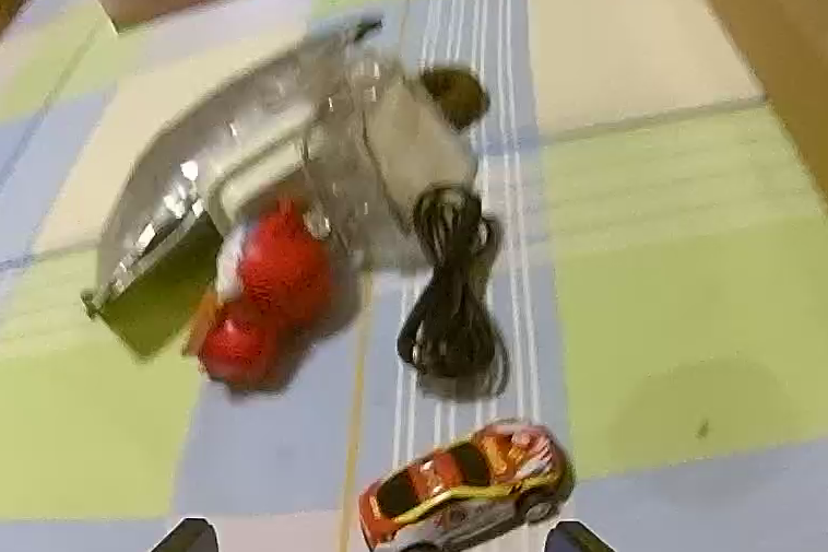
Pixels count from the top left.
What does the small toy car measure lengthwise in cm? Return JSON. Answer: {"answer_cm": 6.6}
Let's figure out how wide the small toy car is. [cm] Return JSON. Answer: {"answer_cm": 3.1}
